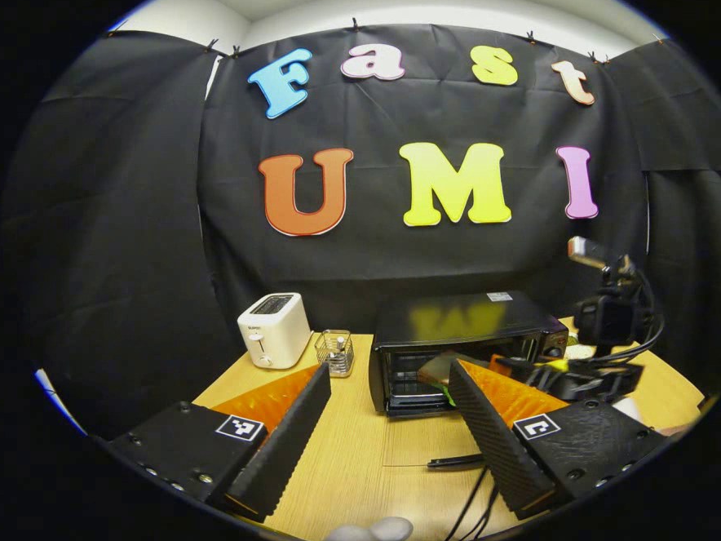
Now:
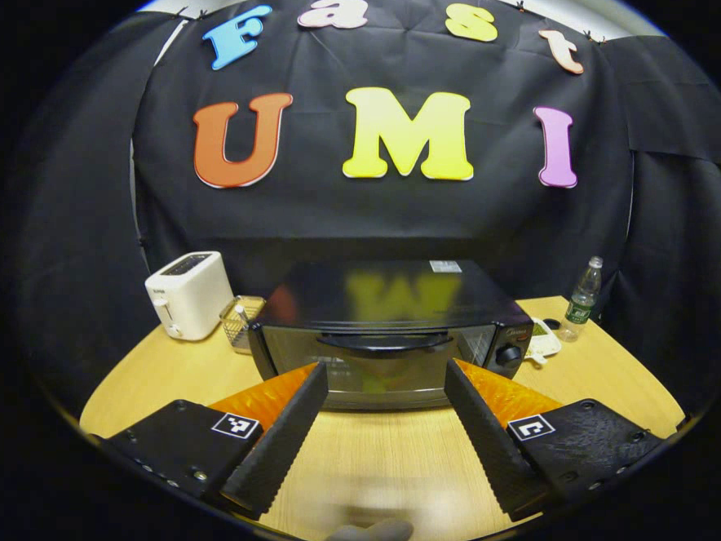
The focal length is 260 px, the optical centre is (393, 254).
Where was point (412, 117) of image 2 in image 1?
[457, 168]
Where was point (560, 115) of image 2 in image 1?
[579, 151]
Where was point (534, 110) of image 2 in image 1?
[557, 151]
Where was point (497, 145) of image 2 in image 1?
[528, 188]
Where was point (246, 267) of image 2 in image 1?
[321, 306]
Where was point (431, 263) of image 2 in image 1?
[488, 295]
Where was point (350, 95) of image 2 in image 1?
[403, 151]
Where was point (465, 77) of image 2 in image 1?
[496, 124]
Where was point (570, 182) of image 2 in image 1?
[592, 213]
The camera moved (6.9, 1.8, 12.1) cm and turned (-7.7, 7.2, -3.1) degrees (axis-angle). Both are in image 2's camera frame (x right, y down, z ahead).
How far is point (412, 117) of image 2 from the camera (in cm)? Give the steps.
Match in image 1: (457, 168)
Lens distortion: too large to triangulate
Depth ≈ 55.0 cm
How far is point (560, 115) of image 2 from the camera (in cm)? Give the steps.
Match in image 1: (579, 151)
Lens distortion: too large to triangulate
Depth ≈ 53.3 cm
